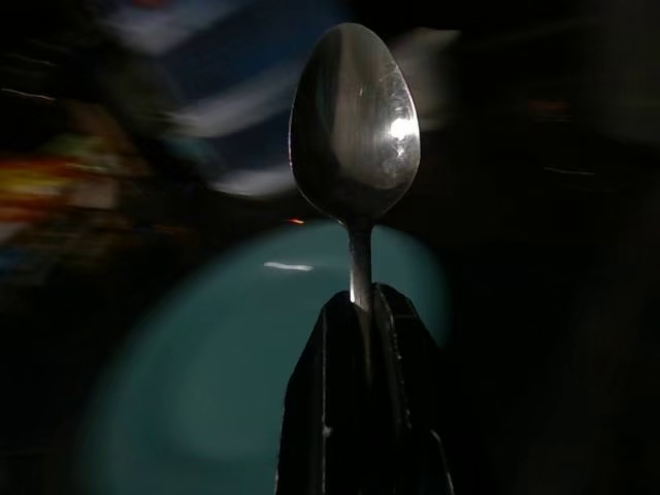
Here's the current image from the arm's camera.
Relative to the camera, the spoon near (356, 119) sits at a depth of 5.0 in.
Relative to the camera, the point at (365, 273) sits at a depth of 4.3 in.
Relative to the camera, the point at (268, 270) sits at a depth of 12.8 in.
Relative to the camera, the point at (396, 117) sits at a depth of 5.1 in.
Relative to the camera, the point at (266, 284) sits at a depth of 12.5 in.
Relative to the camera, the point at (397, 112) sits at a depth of 5.1 in.
